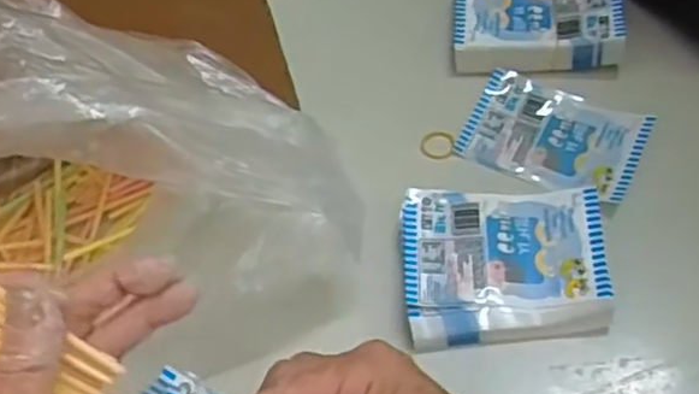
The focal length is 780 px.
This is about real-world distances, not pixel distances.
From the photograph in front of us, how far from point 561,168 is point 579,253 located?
7.0 cm

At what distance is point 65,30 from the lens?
0.959 ft

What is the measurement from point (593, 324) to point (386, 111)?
7.30 inches

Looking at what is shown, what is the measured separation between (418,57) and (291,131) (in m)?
0.21

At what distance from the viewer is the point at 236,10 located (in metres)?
0.39

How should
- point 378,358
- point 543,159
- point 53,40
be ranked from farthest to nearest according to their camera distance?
point 543,159
point 378,358
point 53,40

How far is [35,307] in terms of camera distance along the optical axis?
0.28 meters

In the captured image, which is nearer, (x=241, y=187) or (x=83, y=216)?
(x=241, y=187)

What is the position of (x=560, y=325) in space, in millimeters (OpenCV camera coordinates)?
(109, 67, 401)

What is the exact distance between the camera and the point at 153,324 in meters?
0.32

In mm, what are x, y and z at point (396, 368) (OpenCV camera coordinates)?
(20, 71, 325)

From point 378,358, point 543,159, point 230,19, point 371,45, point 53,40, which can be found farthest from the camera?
point 371,45

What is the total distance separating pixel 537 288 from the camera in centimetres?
40.1

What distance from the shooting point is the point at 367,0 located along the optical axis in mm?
561

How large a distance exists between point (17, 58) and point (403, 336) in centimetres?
23.2

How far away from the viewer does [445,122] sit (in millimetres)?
485

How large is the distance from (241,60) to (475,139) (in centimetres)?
15.2

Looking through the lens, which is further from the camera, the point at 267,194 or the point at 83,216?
the point at 83,216

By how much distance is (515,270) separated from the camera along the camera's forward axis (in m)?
0.41

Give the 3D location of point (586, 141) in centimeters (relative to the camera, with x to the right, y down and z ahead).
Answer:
(14.3, -3.3, 46.3)

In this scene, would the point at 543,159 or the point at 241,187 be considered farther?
the point at 543,159

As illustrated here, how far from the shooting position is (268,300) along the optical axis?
408 millimetres

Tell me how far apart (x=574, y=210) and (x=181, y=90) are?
0.22 metres
